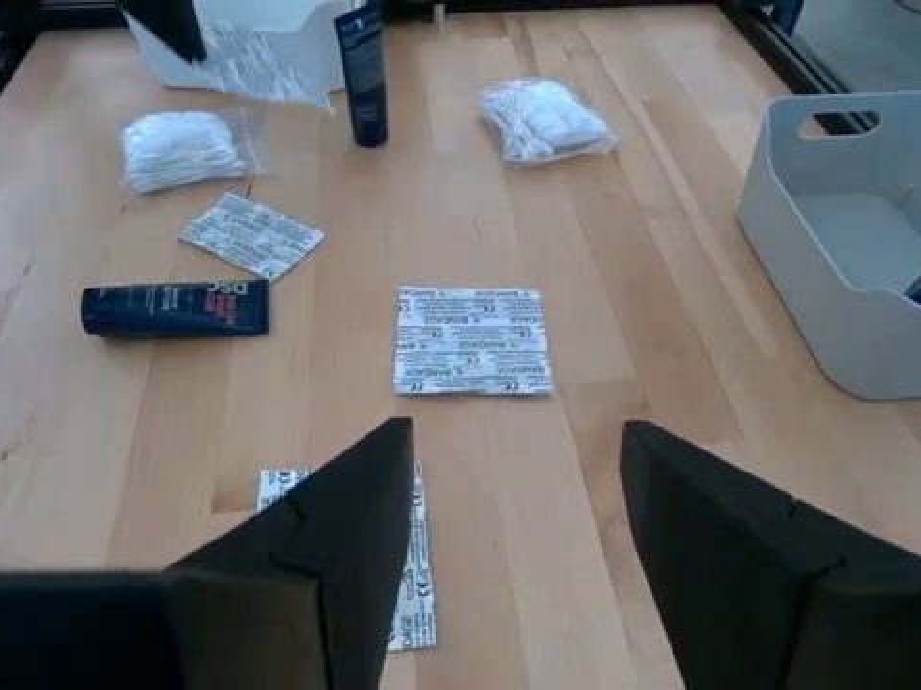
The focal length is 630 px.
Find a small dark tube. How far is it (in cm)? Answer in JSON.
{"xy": [171, 309], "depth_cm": 36.5}
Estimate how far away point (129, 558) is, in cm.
29.1
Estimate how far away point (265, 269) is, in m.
0.412
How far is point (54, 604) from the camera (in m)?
0.033
